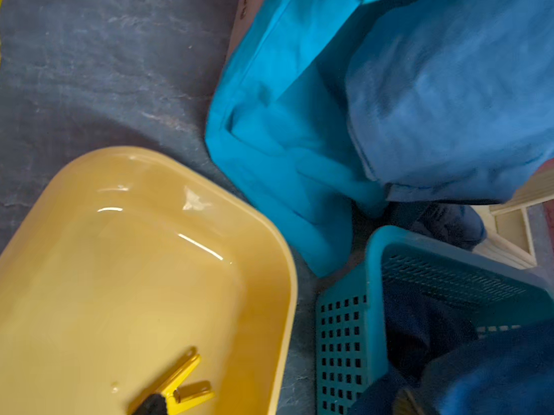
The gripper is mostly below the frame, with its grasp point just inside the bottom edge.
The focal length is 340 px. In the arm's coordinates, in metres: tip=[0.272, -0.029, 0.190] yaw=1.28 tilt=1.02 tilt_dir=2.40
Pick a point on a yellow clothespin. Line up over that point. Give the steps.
Yellow clothespin: pixel (187, 396)
Where the gripper would land: (136, 388)
Error right in the image: about 0.034 m
Error up in the image: about -0.005 m
Image right, in the arm's axes = (cos(yaw), sin(yaw)) = (cos(1.28), sin(1.28)) = (0.287, 0.958)
Image up, in the arm's axes = (-sin(yaw), cos(yaw)) = (-0.958, 0.287)
Move = error right * image right + error up * image up = 0.034 * (0.287, 0.958) + (-0.005) * (-0.958, 0.287) = (0.015, 0.031) m
New position = tip + move = (0.272, -0.029) + (0.015, 0.031) = (0.287, 0.002) m
Distance to move = sqrt(0.015^2 + 0.031^2) = 0.034 m
Lined up already (within 0.02 m)? 0.034 >= 0.02, so no
